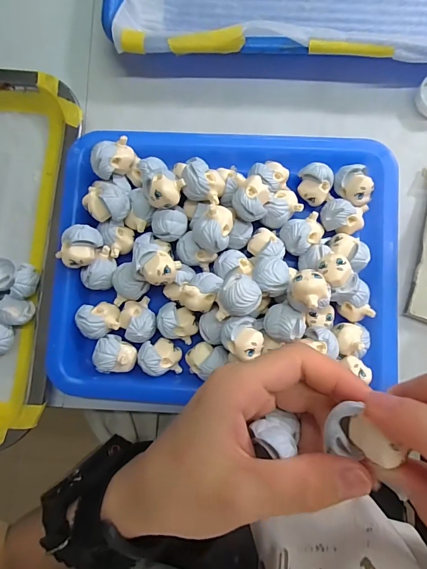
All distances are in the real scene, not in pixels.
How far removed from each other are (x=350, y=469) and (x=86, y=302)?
7.32 inches

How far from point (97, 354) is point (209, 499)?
0.120 meters

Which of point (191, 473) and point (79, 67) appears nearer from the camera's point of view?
point (191, 473)

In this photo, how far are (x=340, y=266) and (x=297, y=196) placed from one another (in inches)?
2.50

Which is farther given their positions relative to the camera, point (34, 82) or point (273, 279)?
point (34, 82)

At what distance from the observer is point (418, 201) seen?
253 mm

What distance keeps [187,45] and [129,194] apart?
0.110 m

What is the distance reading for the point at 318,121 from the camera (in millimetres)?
258

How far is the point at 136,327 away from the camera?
0.235 meters

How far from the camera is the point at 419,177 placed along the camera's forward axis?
25.3cm

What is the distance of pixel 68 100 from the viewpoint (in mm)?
259

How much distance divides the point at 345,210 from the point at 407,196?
0.061 meters

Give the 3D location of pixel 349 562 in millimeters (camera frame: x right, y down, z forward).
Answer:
(71, 144, 197)

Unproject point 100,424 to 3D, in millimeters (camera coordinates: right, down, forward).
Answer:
(-107, 132, 356)

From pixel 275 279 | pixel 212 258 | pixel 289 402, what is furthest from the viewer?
pixel 212 258

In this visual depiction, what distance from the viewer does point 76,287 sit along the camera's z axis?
246 mm

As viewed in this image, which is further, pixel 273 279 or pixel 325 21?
pixel 325 21

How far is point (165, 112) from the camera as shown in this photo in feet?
0.884

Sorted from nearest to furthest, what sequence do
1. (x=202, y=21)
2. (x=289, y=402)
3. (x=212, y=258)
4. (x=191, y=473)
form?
(x=191, y=473)
(x=289, y=402)
(x=212, y=258)
(x=202, y=21)

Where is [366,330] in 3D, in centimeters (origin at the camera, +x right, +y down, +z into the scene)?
(9.7, 2.9, 23.2)

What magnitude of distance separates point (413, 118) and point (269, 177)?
121mm

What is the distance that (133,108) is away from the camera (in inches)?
10.68

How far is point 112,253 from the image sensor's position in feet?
0.805
